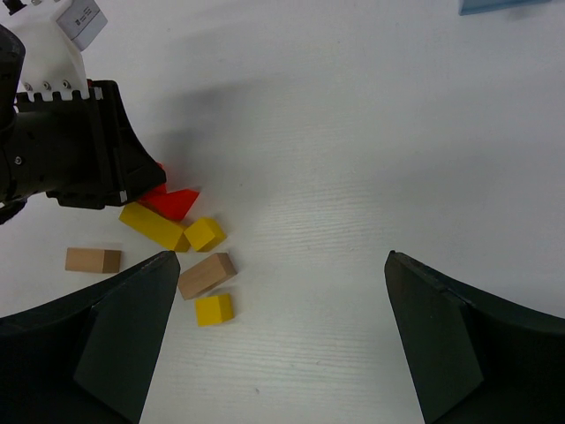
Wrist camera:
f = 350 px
**When handing tools across in bottom-to-top image order, which of the long yellow block at x=155, y=227 or the yellow cube at x=214, y=309 passes over last?**
The long yellow block.

**Printing this photo line by line beginning at the top, would the yellow cube at x=214, y=309 start printing later than the long yellow block at x=155, y=227?**
Yes.

